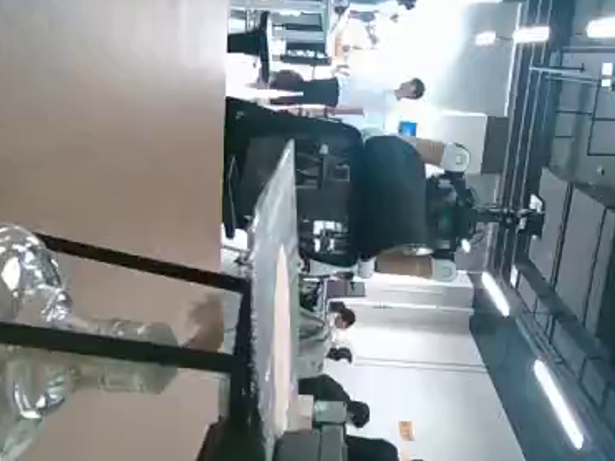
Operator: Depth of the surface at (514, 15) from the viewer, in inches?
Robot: approximately 230.2 inches
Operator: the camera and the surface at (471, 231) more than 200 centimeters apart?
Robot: yes
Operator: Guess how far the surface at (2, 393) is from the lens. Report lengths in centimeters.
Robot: approximately 18.5 centimeters
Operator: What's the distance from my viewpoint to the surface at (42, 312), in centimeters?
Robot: approximately 19.8 centimeters
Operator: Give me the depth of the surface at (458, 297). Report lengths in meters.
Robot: approximately 6.755 meters
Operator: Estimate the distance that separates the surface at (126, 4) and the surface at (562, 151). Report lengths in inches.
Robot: approximately 232.6 inches
